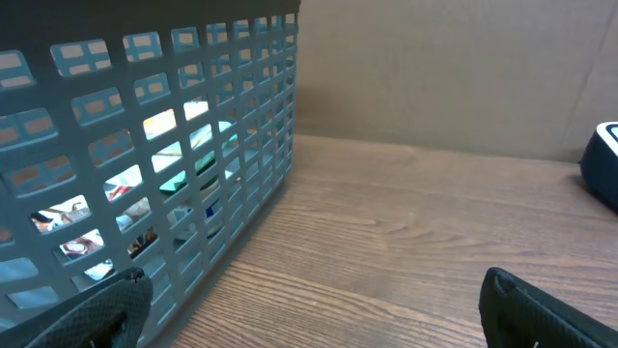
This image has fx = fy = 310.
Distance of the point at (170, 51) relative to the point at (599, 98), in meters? Best guess: 0.60 m.
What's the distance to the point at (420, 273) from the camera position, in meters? Its depth is about 0.32 m.
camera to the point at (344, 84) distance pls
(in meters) The point at (344, 84) sits about 0.62 m away.
